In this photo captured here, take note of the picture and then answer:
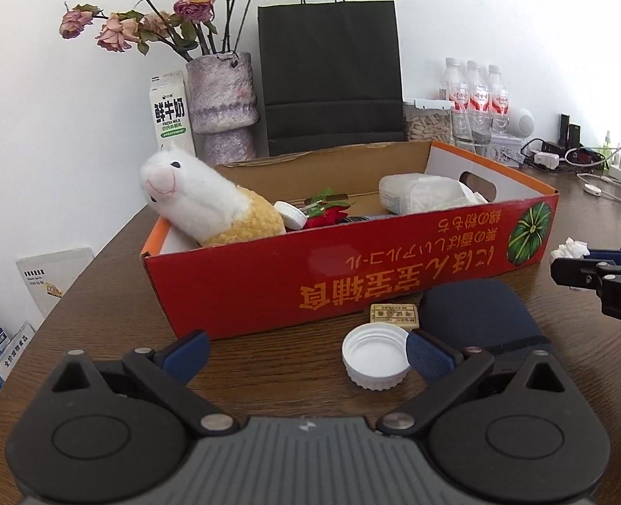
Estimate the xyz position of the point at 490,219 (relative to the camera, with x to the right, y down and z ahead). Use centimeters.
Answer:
(12.9, -2.4, 19.6)

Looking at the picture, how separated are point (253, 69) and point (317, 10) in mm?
178

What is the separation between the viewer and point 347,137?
0.54 metres

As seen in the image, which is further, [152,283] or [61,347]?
[61,347]

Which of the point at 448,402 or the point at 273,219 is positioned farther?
the point at 273,219

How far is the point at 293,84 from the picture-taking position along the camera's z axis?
0.50 metres

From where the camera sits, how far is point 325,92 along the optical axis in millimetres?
506

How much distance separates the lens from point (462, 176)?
1.141 ft

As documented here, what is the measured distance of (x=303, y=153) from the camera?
1.225 ft

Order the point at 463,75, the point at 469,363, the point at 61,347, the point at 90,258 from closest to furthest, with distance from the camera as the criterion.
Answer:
the point at 469,363, the point at 61,347, the point at 463,75, the point at 90,258

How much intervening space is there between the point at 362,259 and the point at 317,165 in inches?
9.01

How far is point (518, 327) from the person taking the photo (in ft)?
0.47

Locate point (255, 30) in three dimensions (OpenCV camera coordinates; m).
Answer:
(-0.111, -0.456, 0.510)

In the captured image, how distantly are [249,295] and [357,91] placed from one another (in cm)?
46.7

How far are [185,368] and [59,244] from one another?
0.96m

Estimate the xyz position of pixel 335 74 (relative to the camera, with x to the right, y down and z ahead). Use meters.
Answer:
(0.045, -0.319, 0.491)

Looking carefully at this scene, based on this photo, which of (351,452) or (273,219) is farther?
(273,219)

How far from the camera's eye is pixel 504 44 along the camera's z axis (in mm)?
530

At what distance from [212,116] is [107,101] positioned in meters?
0.34

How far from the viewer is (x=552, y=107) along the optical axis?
604mm

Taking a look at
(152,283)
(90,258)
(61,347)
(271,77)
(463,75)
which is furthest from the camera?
(90,258)

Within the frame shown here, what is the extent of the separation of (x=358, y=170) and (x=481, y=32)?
56.2 cm

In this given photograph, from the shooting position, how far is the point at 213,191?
0.20 m
